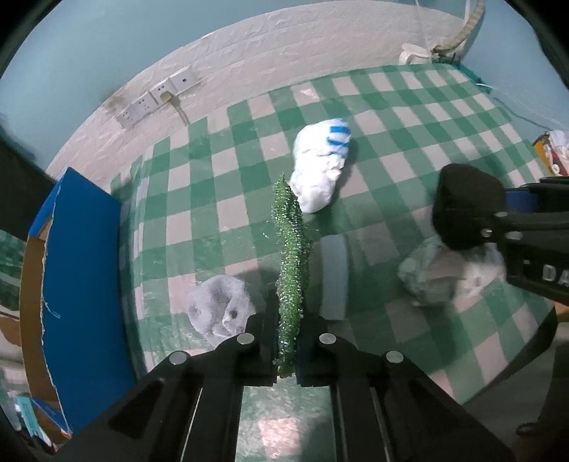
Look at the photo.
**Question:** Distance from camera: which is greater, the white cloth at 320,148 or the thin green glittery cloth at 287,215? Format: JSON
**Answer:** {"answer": "white cloth"}

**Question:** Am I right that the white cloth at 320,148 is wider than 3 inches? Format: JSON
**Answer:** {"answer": false}

